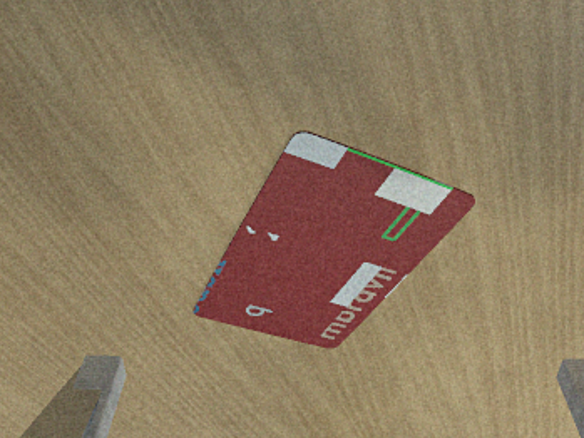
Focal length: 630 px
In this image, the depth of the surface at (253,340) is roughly 22 cm.
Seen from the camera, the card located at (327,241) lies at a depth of 18 cm.
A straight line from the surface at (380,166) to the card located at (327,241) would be 3 cm long.
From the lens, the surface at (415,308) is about 20 cm away.
